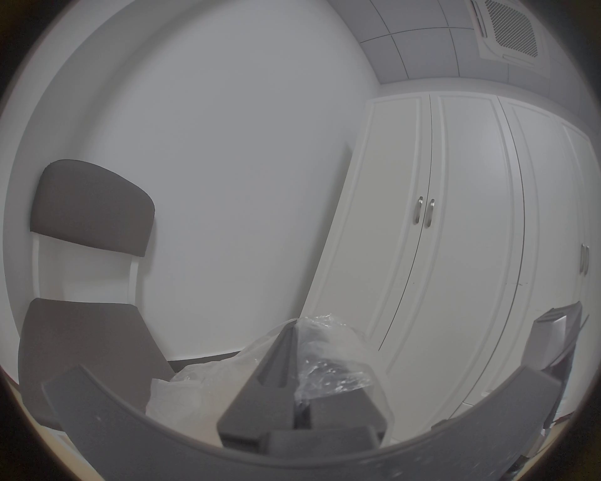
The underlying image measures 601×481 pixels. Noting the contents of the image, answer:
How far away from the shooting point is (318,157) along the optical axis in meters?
0.889

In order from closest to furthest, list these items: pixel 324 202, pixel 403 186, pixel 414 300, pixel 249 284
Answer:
pixel 414 300, pixel 403 186, pixel 249 284, pixel 324 202

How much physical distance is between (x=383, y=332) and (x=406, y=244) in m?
0.340

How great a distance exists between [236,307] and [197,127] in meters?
0.783

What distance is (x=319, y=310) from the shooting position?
0.706 metres

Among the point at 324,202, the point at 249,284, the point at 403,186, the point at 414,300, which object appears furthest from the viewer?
the point at 324,202

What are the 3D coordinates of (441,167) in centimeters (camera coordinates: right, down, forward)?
(56.5, -29.4, 48.2)

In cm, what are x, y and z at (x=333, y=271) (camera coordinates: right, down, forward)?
(14.6, 13.9, 70.9)

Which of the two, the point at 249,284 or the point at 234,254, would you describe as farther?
the point at 249,284

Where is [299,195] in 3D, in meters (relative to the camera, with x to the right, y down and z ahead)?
(-0.008, -0.248, 0.858)

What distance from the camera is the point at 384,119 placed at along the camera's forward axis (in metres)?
0.688

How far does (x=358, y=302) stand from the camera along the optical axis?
1.982ft

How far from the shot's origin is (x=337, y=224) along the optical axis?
2.455 feet

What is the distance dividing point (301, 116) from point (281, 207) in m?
0.516

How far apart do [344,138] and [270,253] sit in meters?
0.948

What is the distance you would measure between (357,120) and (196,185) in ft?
4.213

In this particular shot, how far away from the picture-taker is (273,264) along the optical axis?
84.3cm

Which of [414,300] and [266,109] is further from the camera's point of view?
[266,109]

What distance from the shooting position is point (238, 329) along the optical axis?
2.493 ft

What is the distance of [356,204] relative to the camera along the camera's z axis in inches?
27.90

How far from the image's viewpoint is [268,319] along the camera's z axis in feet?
2.976

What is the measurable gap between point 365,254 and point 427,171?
437 millimetres

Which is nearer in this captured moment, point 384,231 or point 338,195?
point 384,231
